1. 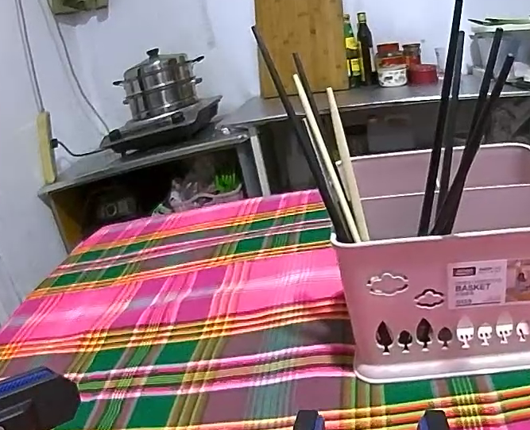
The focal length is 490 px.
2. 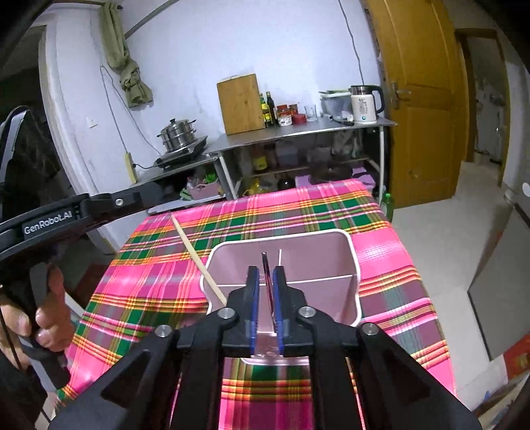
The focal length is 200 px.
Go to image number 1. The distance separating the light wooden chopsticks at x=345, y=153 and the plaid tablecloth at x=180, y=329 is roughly 24.9 centimetres.
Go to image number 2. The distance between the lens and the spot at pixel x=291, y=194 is 57.1 centimetres.
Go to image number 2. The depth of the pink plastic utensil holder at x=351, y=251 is 17.6 centimetres.
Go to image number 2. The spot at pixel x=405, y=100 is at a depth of 90.5 centimetres.
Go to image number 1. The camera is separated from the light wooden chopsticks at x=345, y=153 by 32.9 centimetres.
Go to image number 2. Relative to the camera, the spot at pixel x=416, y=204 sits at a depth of 136.4 centimetres.
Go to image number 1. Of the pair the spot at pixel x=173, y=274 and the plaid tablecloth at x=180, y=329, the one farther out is the spot at pixel x=173, y=274.
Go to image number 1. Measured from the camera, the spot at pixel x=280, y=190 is 168.6 centimetres away.
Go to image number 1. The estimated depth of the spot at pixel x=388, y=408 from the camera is 30.3 centimetres.
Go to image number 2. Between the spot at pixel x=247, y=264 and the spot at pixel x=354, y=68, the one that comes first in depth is the spot at pixel x=247, y=264.
